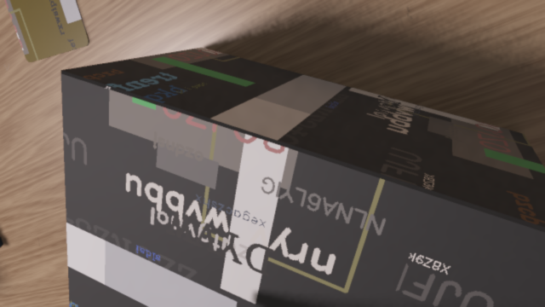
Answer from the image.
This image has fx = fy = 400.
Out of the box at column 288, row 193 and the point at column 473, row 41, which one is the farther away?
the point at column 473, row 41
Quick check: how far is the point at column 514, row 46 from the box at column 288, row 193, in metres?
around 0.107m
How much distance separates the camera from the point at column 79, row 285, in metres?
around 0.157m
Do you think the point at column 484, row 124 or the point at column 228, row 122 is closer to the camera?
the point at column 228, row 122
